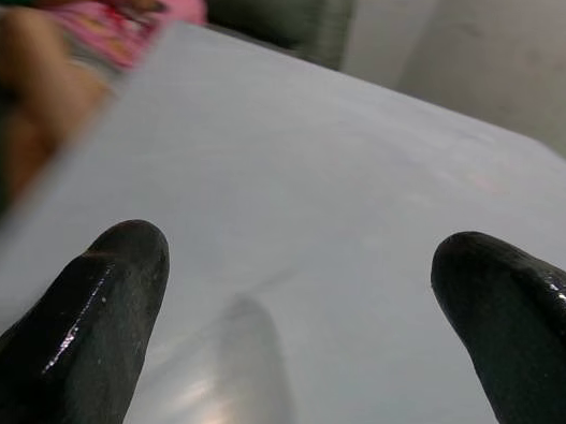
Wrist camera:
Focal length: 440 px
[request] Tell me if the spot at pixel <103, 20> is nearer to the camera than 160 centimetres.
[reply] yep
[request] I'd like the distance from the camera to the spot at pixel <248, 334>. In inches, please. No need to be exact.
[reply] 7 inches
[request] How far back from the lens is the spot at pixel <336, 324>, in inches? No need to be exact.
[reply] 8 inches
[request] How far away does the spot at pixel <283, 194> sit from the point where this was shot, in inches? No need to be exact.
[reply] 12 inches
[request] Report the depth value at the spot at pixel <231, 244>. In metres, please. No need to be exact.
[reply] 0.22 metres
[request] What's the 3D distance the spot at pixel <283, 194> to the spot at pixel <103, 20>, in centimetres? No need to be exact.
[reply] 98 centimetres
